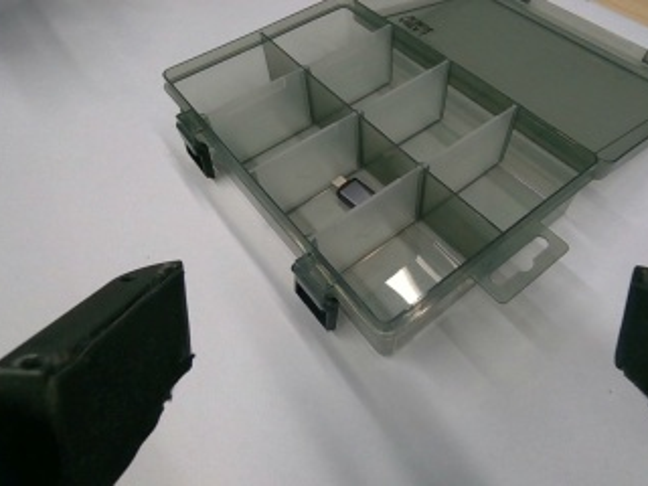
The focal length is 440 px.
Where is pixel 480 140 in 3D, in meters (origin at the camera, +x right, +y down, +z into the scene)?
(0.078, -0.051, 0.213)

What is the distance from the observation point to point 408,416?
0.177m

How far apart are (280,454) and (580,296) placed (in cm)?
15.0

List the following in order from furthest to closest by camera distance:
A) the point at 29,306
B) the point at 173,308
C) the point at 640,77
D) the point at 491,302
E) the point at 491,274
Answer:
the point at 640,77 > the point at 29,306 > the point at 491,302 > the point at 491,274 > the point at 173,308

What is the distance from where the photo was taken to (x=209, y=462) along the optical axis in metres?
0.177

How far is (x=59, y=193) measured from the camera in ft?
0.890

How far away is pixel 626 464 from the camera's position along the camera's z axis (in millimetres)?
157

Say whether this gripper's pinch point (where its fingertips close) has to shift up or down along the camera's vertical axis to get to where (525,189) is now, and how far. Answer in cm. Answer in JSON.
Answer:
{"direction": "up", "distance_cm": 3.6}

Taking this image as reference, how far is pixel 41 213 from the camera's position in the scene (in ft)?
0.866

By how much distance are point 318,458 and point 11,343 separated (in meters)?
0.158

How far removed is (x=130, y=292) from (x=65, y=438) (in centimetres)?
2.4

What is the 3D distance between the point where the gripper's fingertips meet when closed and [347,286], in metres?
0.059

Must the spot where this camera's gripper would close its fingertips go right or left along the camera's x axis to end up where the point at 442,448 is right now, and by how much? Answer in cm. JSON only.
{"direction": "right", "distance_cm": 2.9}

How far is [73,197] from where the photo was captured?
0.879ft

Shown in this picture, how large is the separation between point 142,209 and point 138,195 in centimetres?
1.2

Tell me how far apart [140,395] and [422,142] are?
0.222 meters

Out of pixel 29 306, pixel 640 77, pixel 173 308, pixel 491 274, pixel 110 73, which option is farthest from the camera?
pixel 110 73

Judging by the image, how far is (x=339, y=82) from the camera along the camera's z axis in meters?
0.265

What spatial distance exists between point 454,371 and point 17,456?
16.0 cm

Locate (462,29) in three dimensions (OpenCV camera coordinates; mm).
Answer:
(101, -155, 310)

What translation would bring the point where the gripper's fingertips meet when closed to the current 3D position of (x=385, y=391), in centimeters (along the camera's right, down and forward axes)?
(0.9, 5.6, 7.2)

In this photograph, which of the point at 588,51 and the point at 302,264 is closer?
the point at 302,264

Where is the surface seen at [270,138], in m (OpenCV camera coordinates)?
(-0.031, -0.062, 0.264)

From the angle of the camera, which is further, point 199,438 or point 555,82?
point 555,82

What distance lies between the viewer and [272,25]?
0.892 ft

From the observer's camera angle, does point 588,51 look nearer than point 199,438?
No

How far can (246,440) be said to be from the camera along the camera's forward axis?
7.09 inches
